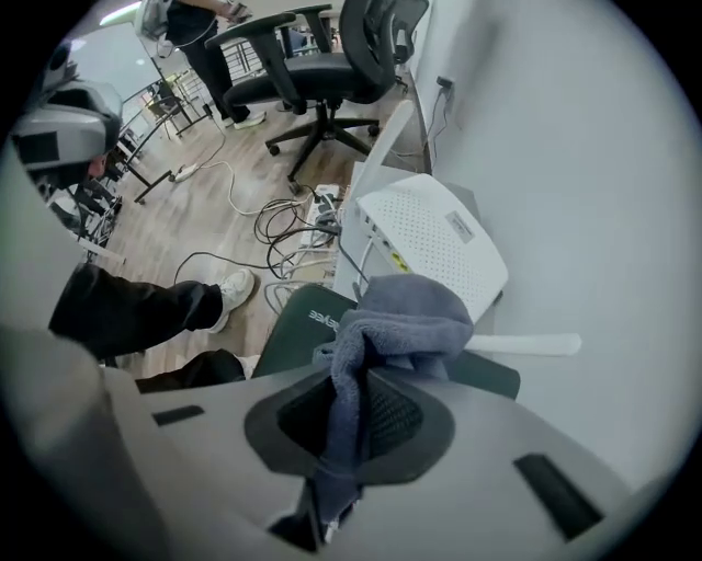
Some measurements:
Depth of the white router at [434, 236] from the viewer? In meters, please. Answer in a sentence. The white router at [434, 236] is at a depth of 0.162 m.
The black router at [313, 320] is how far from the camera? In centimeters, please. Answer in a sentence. The black router at [313, 320] is at a depth of 12.3 cm.
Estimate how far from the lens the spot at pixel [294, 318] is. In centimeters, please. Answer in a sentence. The z-distance from the camera to the spot at pixel [294, 318] is 12.2 cm.
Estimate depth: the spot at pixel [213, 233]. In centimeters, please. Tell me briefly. The spot at pixel [213, 233] sits 63.3 cm from the camera.
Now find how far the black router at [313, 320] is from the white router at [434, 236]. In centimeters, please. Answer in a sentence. In the real scene, the white router at [434, 236] and the black router at [313, 320] are separated by 14.5 cm, point to point.
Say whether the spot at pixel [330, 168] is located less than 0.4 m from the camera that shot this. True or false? false
